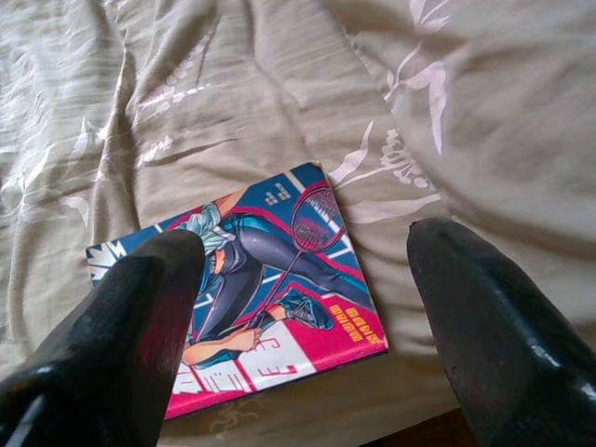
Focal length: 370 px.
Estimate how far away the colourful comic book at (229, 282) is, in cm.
27.9
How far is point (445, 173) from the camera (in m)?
0.242
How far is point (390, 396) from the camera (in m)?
0.266
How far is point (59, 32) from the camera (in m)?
0.396
